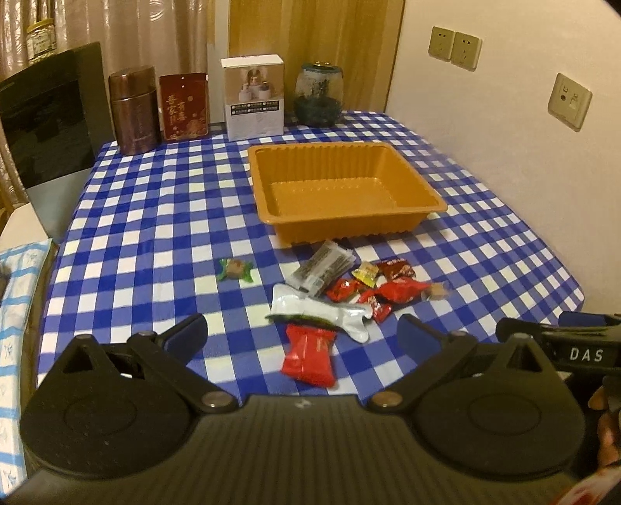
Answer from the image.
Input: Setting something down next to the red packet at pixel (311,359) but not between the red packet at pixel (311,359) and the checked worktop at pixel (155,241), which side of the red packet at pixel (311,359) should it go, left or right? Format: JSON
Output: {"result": "right"}
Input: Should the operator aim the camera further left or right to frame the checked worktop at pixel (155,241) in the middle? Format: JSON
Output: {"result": "left"}
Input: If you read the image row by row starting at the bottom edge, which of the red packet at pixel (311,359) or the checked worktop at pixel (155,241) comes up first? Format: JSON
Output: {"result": "the red packet"}
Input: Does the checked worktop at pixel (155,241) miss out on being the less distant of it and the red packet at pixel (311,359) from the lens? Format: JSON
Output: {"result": "yes"}
